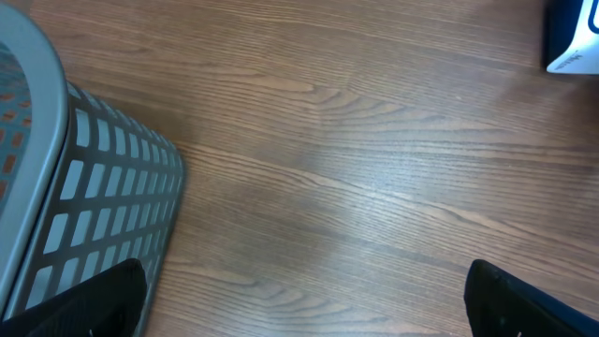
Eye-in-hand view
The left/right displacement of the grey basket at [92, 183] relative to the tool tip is 15.2 centimeters left.
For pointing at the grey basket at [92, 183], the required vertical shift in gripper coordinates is down.
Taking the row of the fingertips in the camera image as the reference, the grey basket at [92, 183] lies above it.
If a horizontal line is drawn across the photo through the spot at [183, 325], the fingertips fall above it.
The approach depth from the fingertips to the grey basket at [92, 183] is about 12.2 centimeters.
